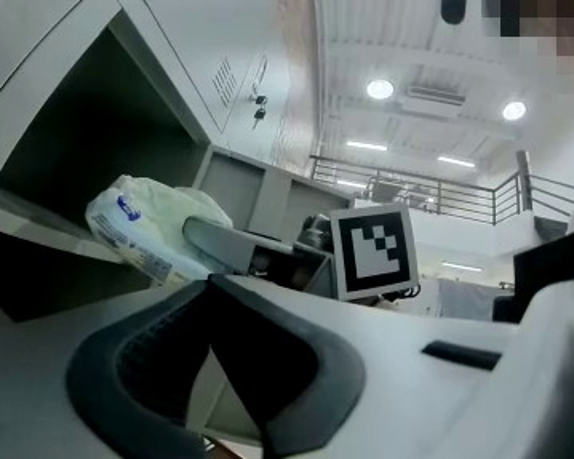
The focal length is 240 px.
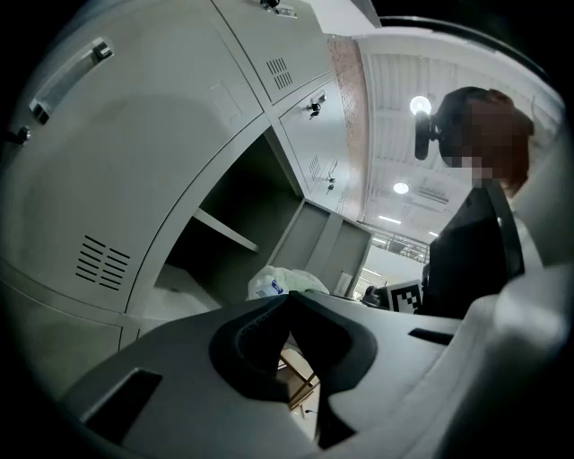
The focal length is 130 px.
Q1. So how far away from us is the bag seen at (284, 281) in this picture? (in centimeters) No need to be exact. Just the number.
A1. 22

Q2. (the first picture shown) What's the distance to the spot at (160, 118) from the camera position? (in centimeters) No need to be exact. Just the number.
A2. 30

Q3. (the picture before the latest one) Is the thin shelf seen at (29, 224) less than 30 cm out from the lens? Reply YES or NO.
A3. YES.

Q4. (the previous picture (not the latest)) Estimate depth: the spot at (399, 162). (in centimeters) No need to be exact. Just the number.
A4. 550

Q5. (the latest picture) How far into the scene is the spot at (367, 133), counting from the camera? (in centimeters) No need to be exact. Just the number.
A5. 271

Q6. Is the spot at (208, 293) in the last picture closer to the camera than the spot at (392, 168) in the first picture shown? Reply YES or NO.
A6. YES.

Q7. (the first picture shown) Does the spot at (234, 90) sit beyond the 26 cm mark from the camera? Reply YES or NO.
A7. YES.

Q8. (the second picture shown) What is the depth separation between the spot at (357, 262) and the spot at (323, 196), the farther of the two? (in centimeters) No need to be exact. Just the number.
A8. 18

